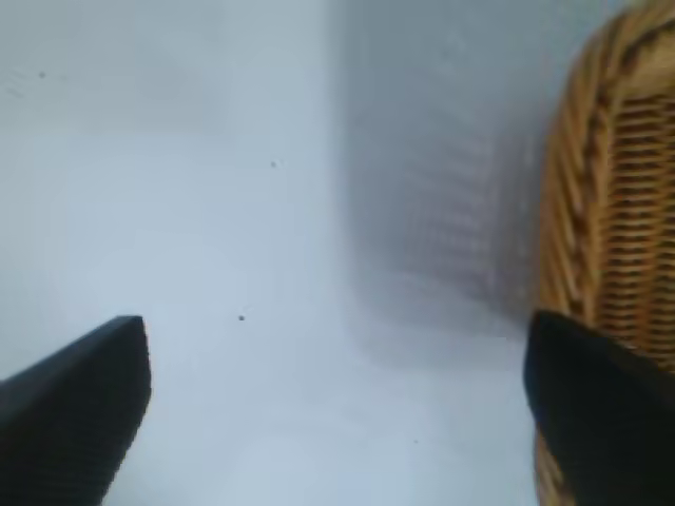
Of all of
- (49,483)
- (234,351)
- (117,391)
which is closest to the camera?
(49,483)

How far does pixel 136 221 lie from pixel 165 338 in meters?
0.060

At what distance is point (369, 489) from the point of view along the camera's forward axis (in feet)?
0.967

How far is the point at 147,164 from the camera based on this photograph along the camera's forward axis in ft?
0.797

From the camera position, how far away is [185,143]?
0.241 meters

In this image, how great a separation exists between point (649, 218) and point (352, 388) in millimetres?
158

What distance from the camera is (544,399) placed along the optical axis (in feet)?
0.380

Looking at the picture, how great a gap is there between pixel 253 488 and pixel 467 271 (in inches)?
6.41

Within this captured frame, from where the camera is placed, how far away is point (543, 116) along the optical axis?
0.240 m

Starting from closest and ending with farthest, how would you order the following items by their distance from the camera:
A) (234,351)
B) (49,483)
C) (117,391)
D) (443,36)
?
(49,483) < (117,391) < (443,36) < (234,351)

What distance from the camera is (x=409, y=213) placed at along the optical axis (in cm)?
25.2

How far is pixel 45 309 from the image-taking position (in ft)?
0.858

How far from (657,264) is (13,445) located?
0.247 m

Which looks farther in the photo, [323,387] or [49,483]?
[323,387]

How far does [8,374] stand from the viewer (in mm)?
271

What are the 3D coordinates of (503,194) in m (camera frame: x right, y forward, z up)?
(0.073, 0.250, 0.020)

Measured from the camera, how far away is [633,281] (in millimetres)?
242

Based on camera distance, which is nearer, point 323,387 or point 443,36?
point 443,36

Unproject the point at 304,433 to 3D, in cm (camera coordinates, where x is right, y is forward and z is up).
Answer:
(-2.1, 28.4, -10.2)

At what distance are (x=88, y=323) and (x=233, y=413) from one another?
0.084m

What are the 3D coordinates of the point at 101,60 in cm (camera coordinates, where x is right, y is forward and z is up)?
(-10.2, 23.0, 7.5)

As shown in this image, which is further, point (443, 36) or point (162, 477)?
point (162, 477)

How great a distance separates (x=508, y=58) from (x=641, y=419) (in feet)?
0.606
